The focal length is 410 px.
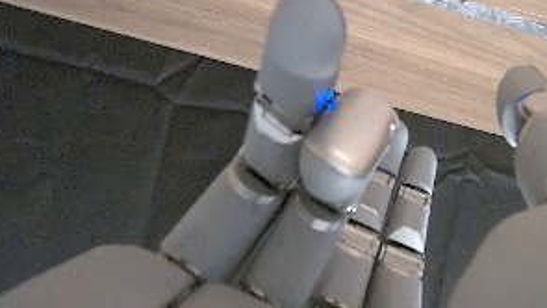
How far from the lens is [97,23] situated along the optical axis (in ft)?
1.853

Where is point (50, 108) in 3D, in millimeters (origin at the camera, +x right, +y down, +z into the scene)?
(-252, -44, 573)

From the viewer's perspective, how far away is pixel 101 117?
1.856 ft

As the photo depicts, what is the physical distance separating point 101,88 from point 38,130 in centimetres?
8.5

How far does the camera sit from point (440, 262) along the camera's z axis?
1.678 feet

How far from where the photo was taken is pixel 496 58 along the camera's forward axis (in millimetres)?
349

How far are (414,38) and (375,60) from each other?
0.218 ft

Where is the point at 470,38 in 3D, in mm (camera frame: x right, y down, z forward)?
(166, -90, 335)

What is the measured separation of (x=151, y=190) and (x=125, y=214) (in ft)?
0.129

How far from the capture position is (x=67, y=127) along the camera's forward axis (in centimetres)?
56.7

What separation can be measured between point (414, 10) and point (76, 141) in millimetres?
423

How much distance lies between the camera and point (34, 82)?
0.579m

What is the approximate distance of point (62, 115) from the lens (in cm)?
57.0

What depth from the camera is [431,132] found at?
21.17 inches

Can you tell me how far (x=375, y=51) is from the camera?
1.335 ft

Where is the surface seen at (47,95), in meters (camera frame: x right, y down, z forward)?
(-0.256, -0.058, 0.576)

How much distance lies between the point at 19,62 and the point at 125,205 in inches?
7.78

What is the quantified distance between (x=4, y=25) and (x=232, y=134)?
0.931 feet
